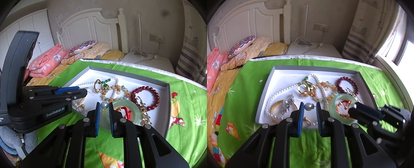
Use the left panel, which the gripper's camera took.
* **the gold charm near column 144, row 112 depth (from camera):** 147 mm.
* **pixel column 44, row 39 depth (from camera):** 1388 mm.
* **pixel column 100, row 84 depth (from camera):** 256 mm.
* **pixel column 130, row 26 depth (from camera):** 697 mm.
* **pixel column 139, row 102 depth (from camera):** 168 mm.
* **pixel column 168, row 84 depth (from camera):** 168 mm.
